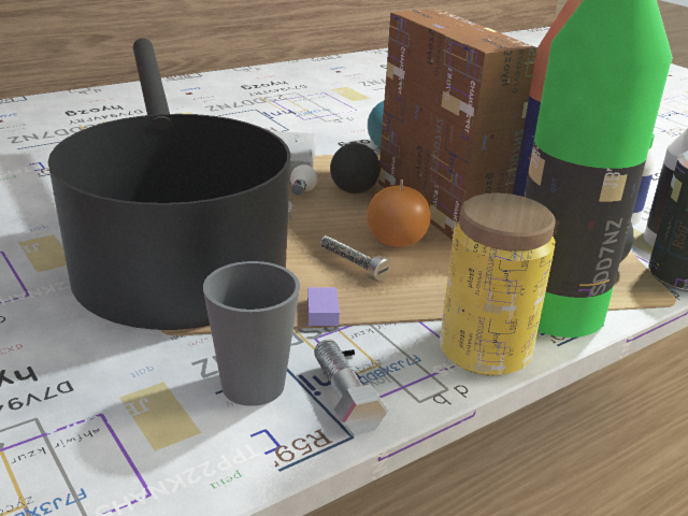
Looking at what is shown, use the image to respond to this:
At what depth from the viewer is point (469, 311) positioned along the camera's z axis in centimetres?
58.5

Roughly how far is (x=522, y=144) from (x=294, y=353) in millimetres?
317

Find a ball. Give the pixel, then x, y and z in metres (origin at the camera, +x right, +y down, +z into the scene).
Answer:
[355,168], at (0.012, -0.098, 0.851)

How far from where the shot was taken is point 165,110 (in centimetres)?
76.0

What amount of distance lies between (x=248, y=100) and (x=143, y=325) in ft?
1.945

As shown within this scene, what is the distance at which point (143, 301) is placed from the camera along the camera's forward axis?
0.628 metres

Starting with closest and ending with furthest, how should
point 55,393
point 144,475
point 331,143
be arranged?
point 144,475, point 55,393, point 331,143

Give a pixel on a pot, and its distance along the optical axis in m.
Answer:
[166, 242], 0.599 m

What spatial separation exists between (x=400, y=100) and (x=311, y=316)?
0.298 metres

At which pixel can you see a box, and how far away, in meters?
[453,110], 0.754 meters

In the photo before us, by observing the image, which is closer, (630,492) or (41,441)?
(41,441)

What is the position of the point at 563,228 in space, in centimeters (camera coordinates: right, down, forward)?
(17.3, -2.3, 61.2)

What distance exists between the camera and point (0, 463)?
0.510m

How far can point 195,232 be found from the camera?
0.601 m

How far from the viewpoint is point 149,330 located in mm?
645

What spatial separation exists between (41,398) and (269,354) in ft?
0.560

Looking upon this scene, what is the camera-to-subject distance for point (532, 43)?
1544 millimetres

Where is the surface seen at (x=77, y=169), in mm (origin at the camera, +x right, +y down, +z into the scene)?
(-238, -80, 706)

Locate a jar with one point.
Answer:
(497,283)

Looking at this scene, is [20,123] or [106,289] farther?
[20,123]

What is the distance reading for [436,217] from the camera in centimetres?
81.7
